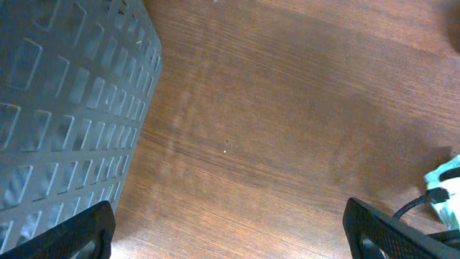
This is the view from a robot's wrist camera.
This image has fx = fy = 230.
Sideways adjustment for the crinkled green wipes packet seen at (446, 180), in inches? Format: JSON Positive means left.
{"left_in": -8.9}

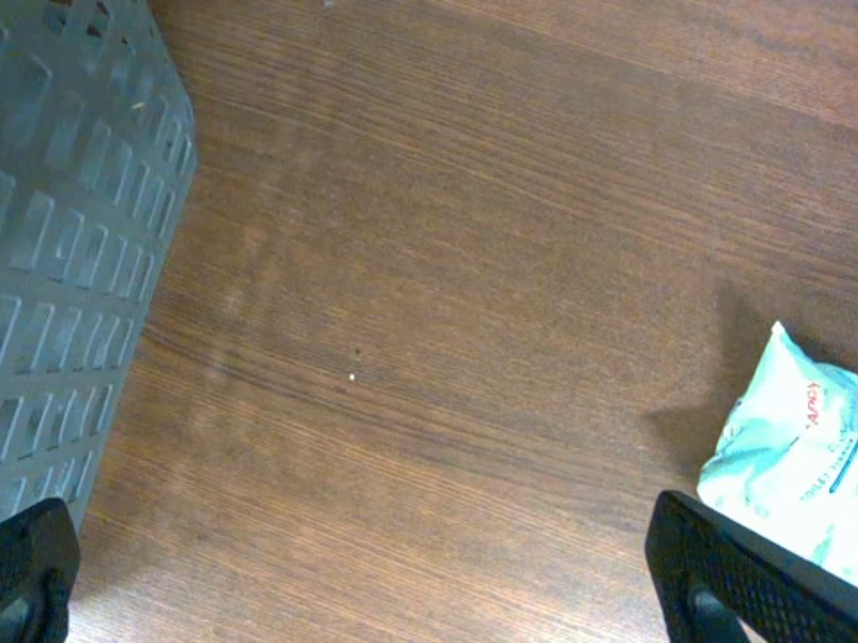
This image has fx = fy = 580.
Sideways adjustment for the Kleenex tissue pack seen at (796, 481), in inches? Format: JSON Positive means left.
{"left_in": -8.8}

